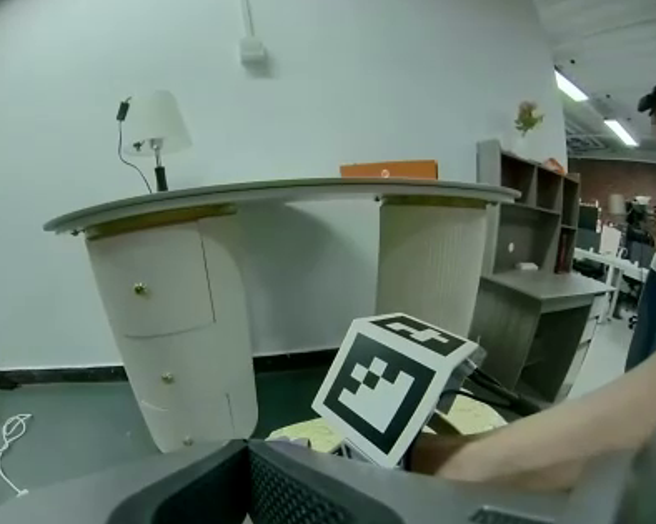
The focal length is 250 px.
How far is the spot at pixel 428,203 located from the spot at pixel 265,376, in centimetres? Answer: 91.3 cm
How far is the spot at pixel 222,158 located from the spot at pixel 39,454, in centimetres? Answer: 134.3 cm
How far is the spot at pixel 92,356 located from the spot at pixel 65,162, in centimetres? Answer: 90.0 cm
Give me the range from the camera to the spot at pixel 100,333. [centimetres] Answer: 78.2 cm
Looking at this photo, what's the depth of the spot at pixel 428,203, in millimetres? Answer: 598 mm
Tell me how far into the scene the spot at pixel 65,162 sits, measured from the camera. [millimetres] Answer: 645 mm
